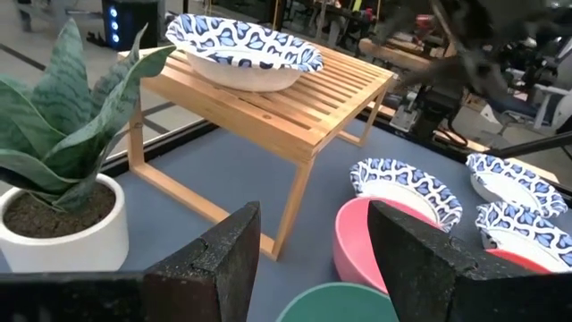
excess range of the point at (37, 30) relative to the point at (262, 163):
197.8 centimetres.
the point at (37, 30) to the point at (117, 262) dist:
321.7 centimetres.
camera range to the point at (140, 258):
30.8 centimetres.
